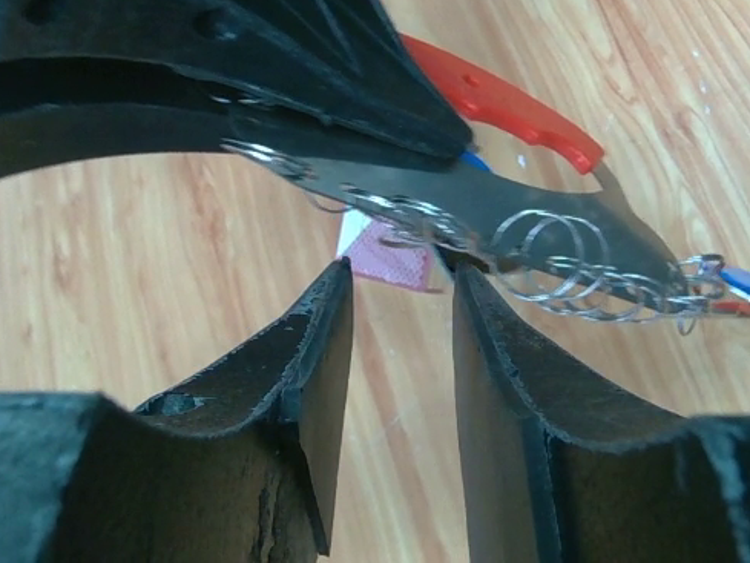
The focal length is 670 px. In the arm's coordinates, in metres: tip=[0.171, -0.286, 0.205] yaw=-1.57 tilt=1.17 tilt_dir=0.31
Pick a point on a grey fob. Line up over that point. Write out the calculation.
Grey fob: at (621, 233)
Going straight down, the gripper lands at: (646, 301)
Offset right in the picture: about 0.031 m, ignoring height (the point only appears left of the landing spot because of the viewpoint)
Offset up in the picture: about 0.015 m
Picture right, in the arm's axes = (cos(yaw), sin(yaw)) = (cos(-1.57), sin(-1.57)) = (0.001, -1.000)
Picture up, in the arm's axes = (-sin(yaw), cos(yaw)) = (1.000, 0.001)
Move = offset right * picture right + offset up * picture up = 0.031 * (0.001, -1.000) + 0.015 * (1.000, 0.001) = (0.015, -0.031) m
Target = tip + move = (0.171, -0.286) + (0.015, -0.031) = (0.186, -0.317) m
Length of the move = sqrt(0.015^2 + (-0.031)^2) = 0.034 m
Lined up before the move (within 0.02 m)? 0.034 >= 0.02, so no
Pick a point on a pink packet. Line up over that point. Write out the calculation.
Pink packet: at (391, 261)
Going straight down, the gripper lands at: (646, 301)
Offset right in the picture: about -0.127 m
Offset up in the picture: about 0.022 m
Picture right, in the arm's axes = (cos(yaw), sin(yaw)) = (cos(-1.57), sin(-1.57)) = (0.001, -1.000)
Picture up, in the arm's axes = (-sin(yaw), cos(yaw)) = (1.000, 0.001)
Move = offset right * picture right + offset up * picture up = -0.127 * (0.001, -1.000) + 0.022 * (1.000, 0.001) = (0.022, 0.127) m
Target = tip + move = (0.171, -0.286) + (0.022, 0.127) = (0.193, -0.159) m
Length of the move = sqrt(0.022^2 + 0.127^2) = 0.129 m
Lined up before the move (within 0.02 m)? 0.129 >= 0.02, so no
